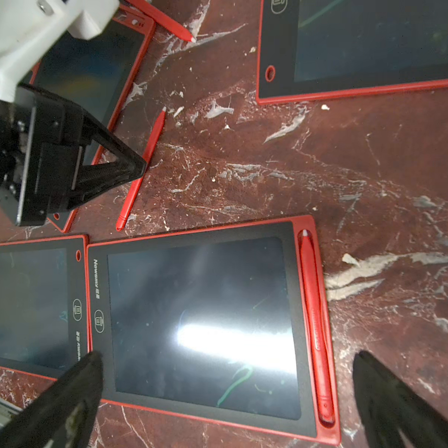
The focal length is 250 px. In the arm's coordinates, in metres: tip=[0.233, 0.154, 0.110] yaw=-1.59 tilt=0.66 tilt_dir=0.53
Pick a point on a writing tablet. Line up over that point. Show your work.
Writing tablet: pixel (28, 304)
Going straight down, the gripper lands at: (277, 307)
Error right in the picture ≈ -0.290 m
Error up in the picture ≈ -0.023 m
Picture right, in the arm's axes = (cos(yaw), sin(yaw)) = (cos(-1.59), sin(-1.59)) = (-0.019, -1.000)
Picture up, in the arm's axes = (-sin(yaw), cos(yaw)) = (1.000, -0.019)
Move = error right × picture right + error up × picture up = -0.290 × (-0.019, -1.000) + (-0.023) × (1.000, -0.019) = (-0.017, 0.290) m
Target = tip + move = (0.233, 0.154) + (-0.017, 0.290) = (0.216, 0.444) m
Length of the move = √((-0.017)² + 0.290²) = 0.290 m
Lined up already (within 0.02 m)? 0.290 ≥ 0.02, so no
